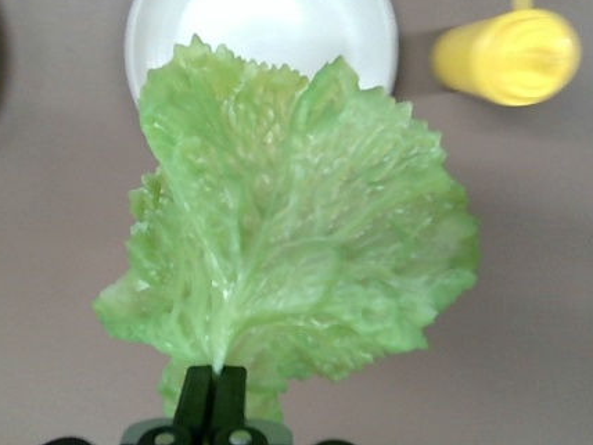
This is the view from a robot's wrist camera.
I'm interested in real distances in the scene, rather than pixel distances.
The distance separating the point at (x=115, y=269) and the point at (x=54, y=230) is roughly six centimetres.
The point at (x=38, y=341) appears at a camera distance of fifty centimetres.
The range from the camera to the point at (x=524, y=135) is forty-two centimetres.
